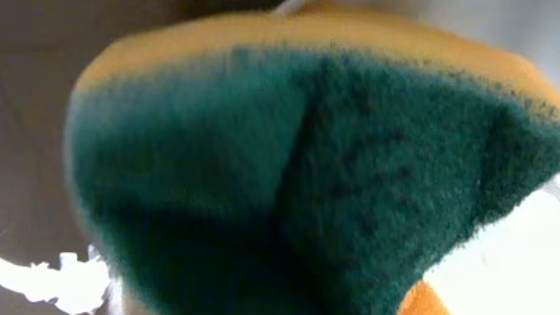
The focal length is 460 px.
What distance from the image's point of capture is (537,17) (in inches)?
3.70

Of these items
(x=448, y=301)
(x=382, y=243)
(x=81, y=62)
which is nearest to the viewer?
(x=382, y=243)

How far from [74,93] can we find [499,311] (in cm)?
13.6

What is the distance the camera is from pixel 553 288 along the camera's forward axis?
0.138 m

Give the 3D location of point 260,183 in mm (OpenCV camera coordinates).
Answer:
(-3, 5, 84)

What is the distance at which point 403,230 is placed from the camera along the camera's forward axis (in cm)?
7.7

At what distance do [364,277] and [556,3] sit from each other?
72mm

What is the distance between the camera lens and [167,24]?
3.69 inches

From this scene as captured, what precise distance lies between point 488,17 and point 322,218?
5.7cm

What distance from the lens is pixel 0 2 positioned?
0.091 meters

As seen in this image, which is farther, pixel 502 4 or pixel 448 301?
pixel 448 301

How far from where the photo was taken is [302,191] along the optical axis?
8.1 centimetres

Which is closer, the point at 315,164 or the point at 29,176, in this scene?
the point at 315,164

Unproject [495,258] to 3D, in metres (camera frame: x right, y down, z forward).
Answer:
(0.064, 0.030, 0.130)

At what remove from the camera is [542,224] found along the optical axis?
0.125 m

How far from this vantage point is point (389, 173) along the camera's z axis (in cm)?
7.7

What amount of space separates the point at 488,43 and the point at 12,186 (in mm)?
109

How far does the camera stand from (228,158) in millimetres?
83

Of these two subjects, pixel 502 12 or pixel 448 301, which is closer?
pixel 502 12

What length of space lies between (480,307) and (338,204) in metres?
0.092

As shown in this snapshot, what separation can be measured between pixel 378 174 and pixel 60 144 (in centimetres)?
6.9

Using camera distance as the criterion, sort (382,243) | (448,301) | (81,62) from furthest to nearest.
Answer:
1. (448,301)
2. (81,62)
3. (382,243)

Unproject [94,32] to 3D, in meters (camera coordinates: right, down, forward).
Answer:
(-0.035, -0.024, 0.094)
